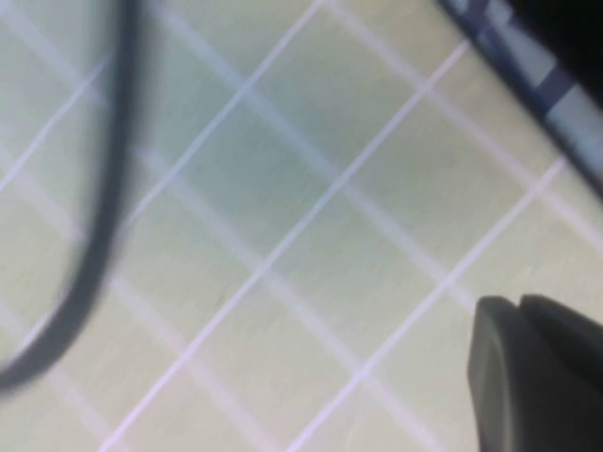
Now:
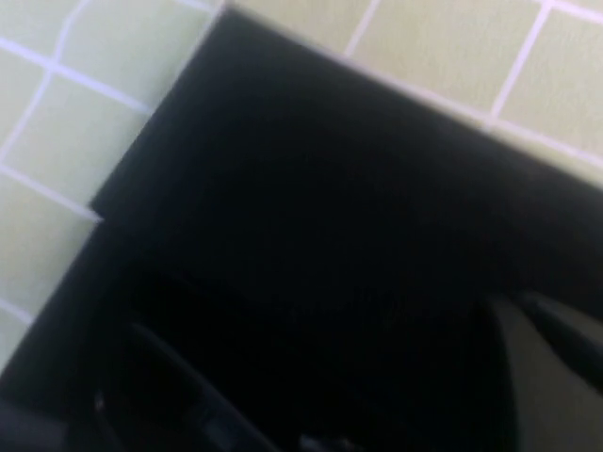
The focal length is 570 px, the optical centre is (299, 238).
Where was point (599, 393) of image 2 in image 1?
on the gripper
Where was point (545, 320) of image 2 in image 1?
on the gripper
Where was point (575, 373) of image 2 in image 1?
on the gripper
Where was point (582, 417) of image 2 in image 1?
on the gripper
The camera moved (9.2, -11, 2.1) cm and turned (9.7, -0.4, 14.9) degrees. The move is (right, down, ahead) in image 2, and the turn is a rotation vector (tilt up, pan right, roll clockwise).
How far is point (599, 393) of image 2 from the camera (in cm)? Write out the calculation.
Match in image 1: it moves with the camera, so can't triangulate
Estimated depth ~ 8.1 cm
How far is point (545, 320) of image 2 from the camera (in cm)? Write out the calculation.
Match in image 1: it moves with the camera, so can't triangulate
Estimated depth ~ 10.3 cm
